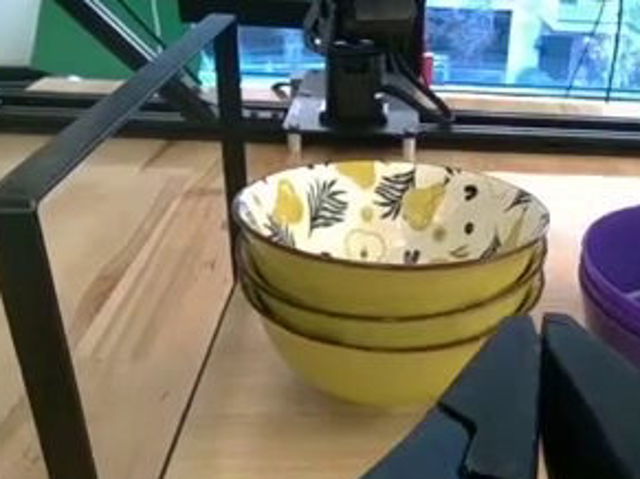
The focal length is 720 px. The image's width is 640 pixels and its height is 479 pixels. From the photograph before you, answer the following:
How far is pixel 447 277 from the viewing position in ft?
0.758

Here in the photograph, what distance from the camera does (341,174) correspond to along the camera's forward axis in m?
0.328

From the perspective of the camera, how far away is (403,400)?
0.258m

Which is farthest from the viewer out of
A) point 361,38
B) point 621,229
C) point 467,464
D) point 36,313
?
point 361,38

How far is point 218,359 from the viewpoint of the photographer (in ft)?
1.083

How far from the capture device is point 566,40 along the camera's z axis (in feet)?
10.443

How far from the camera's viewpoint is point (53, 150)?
0.582 feet

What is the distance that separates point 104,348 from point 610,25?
323.1 centimetres

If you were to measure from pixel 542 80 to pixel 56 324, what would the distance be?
3.411 metres

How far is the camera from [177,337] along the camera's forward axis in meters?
0.413

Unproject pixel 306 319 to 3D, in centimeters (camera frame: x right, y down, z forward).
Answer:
(-0.3, 2.7, 24.6)

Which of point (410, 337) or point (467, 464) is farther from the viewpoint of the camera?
point (410, 337)

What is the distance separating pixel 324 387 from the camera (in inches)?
10.41

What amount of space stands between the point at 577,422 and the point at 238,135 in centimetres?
30.3

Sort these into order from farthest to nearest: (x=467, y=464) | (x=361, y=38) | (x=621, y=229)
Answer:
(x=361, y=38) > (x=621, y=229) > (x=467, y=464)

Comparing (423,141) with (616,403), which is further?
(423,141)

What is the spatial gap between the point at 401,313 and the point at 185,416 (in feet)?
0.360

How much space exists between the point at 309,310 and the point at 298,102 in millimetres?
507

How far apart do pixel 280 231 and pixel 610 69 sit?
3263mm

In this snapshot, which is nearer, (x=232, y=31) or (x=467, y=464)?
(x=467, y=464)

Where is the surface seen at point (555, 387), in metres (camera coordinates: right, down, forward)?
(0.028, 0.018, 0.081)

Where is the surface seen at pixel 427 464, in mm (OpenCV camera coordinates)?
(9, 19, 61)

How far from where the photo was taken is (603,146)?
669 mm
